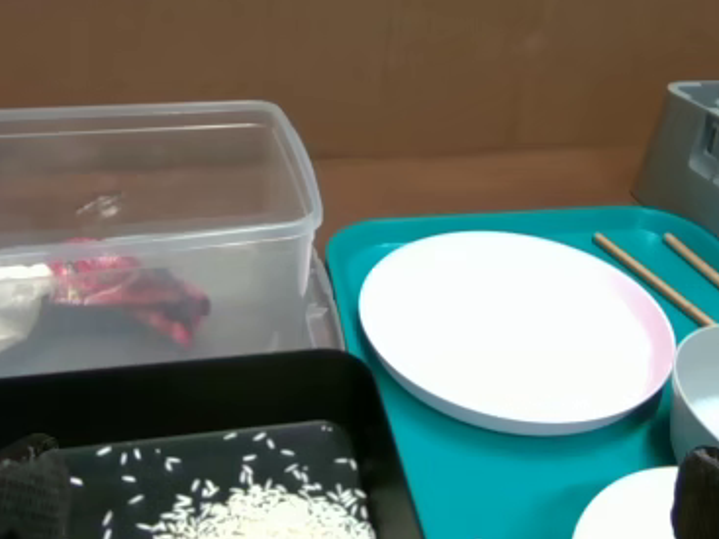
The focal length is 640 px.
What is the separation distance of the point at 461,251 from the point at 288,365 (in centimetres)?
17.8

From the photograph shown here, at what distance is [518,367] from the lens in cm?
36.7

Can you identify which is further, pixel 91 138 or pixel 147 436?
pixel 91 138

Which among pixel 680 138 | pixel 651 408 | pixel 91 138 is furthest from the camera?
pixel 680 138

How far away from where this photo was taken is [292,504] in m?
0.29

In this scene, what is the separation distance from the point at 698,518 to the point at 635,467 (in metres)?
0.25

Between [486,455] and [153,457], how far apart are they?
0.16 metres

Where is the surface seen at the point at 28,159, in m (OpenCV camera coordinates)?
(-0.222, -0.074, 0.428)

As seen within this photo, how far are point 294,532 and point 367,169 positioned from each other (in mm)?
396

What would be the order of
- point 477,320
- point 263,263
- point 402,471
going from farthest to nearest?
point 477,320 → point 263,263 → point 402,471

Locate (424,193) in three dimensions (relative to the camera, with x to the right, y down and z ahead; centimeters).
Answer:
(5.9, -6.9, 57.1)

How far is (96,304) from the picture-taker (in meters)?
0.29

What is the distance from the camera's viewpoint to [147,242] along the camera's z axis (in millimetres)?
284

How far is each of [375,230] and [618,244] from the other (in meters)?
0.20

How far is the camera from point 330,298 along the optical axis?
1.334 ft

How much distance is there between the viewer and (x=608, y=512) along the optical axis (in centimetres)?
24.6

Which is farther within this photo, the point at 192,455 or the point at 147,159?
the point at 147,159

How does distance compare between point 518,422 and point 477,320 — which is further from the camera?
point 477,320

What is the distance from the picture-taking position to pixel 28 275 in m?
0.28

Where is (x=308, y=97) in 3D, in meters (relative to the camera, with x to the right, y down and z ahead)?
(-0.047, -0.162, 0.594)

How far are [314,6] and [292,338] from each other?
13.53 inches

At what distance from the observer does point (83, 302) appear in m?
0.29

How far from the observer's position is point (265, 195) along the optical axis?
18.10 inches
